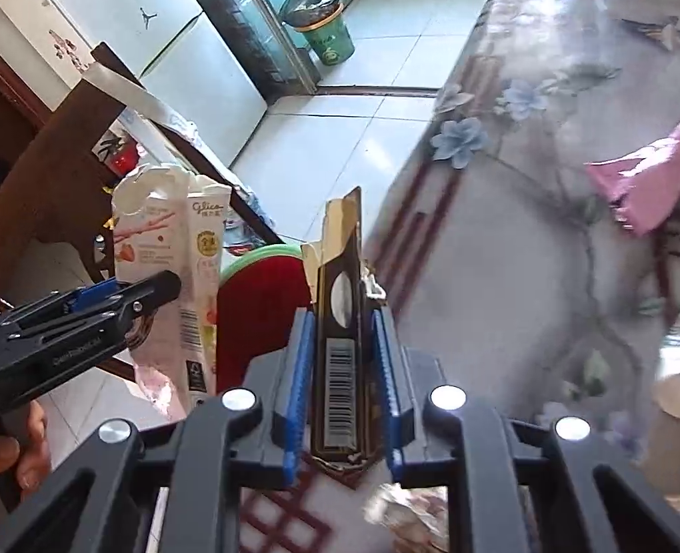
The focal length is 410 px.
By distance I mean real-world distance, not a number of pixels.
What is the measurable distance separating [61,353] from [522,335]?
0.917ft

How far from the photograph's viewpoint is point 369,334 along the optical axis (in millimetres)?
115

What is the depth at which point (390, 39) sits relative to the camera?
5.775 feet

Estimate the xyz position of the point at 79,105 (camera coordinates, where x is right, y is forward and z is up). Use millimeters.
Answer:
(-369, 454, 226)

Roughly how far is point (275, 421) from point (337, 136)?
1603 mm

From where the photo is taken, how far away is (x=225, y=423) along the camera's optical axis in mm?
73

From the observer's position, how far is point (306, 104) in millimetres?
1763

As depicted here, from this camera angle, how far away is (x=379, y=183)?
1380mm

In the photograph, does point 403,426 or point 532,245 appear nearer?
point 403,426

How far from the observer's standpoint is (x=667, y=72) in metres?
0.298

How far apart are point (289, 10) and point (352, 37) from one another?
409mm

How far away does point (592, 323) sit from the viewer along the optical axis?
0.833ft

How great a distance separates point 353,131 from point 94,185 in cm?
121.0

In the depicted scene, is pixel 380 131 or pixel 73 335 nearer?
pixel 73 335

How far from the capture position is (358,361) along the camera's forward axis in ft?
0.365

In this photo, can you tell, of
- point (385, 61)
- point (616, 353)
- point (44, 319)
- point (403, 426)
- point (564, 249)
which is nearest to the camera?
point (403, 426)

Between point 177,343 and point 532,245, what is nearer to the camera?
point 177,343

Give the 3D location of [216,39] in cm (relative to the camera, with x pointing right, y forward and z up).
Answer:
(-53.4, 147.0, 98.3)

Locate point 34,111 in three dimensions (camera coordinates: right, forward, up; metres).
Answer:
(-1.408, 1.374, 0.687)

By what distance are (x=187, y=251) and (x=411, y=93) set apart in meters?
1.526

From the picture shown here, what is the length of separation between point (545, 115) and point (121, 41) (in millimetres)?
1432

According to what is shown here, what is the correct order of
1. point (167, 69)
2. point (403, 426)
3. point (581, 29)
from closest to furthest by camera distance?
1. point (403, 426)
2. point (581, 29)
3. point (167, 69)

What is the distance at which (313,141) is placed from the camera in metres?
1.614
